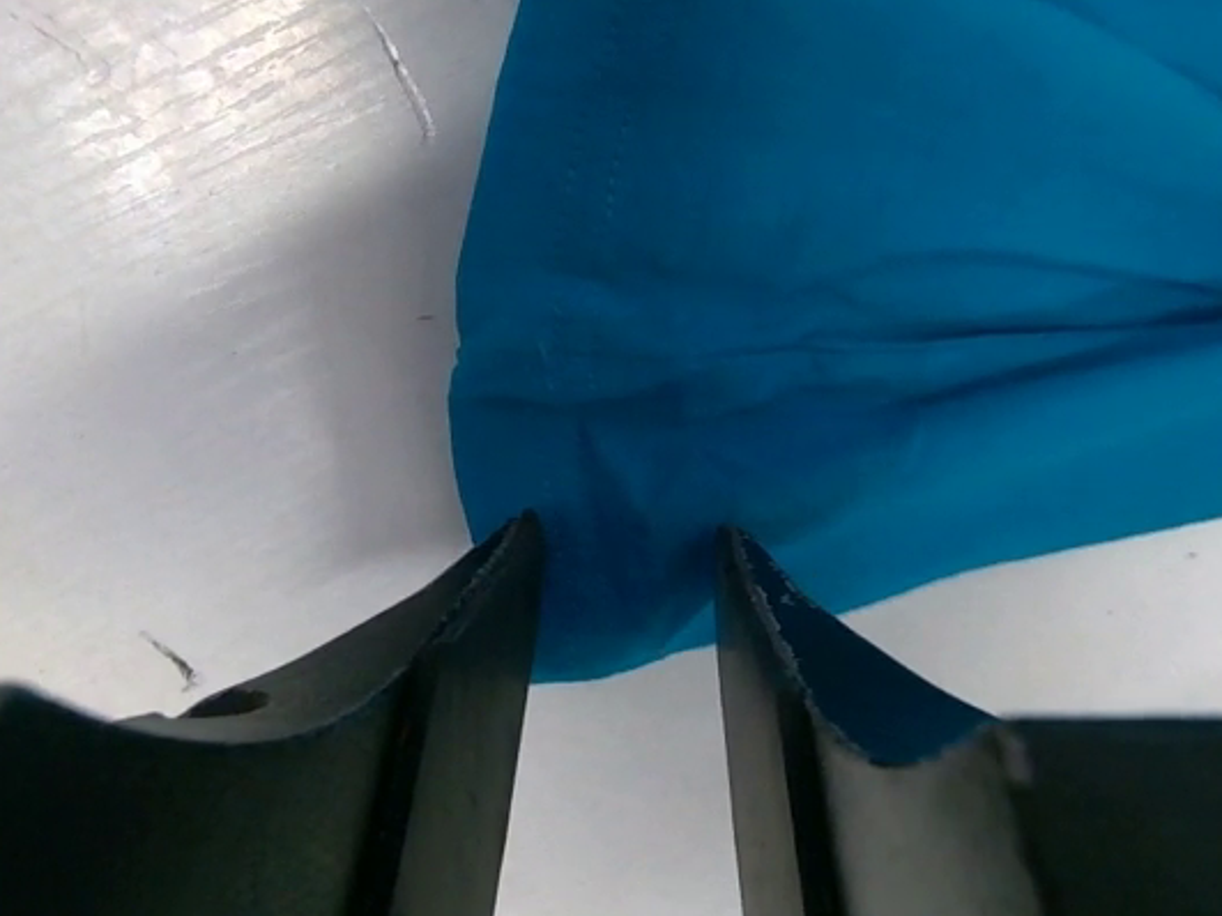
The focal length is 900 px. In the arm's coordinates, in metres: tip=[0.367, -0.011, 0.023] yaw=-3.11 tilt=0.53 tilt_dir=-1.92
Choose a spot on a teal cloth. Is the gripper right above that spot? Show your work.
Teal cloth: pixel (933, 229)
Going straight down, the gripper lands at: (617, 518)
Error right in the picture ≈ 0.053 m
Error up in the picture ≈ 0.049 m
Picture right, in the arm's axes = (cos(yaw), sin(yaw)) = (cos(-3.11), sin(-3.11)) = (-1.000, -0.032)
Picture up, in the arm's axes = (-sin(yaw), cos(yaw)) = (0.032, -1.000)
Move = error right × picture right + error up × picture up = 0.053 × (-1.000, -0.032) + 0.049 × (0.032, -1.000) = (-0.051, -0.051) m
New position = tip + move = (0.367, -0.011) + (-0.051, -0.051) = (0.316, -0.062) m
Distance to move = √((-0.051)² + (-0.051)²) = 0.072 m
Lined up (within 0.02 m)? 0.072 ≥ 0.02, so no
